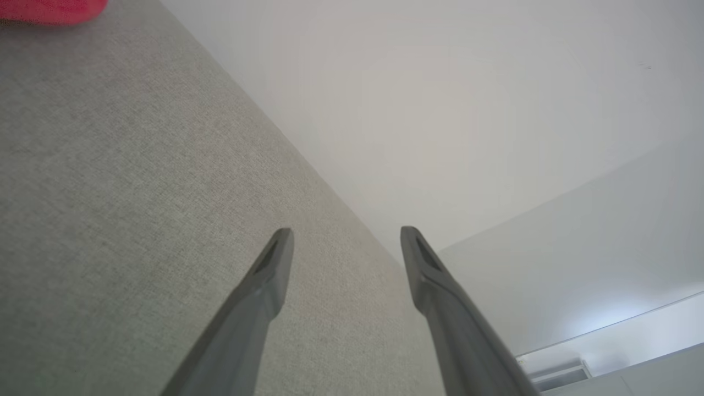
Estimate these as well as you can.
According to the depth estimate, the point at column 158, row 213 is 193 millimetres from the camera.
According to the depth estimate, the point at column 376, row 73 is 530 millimetres from the camera.
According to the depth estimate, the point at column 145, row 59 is 270 millimetres from the camera.
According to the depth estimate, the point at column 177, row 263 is 186 millimetres from the camera.
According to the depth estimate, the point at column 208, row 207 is 229 millimetres from the camera.
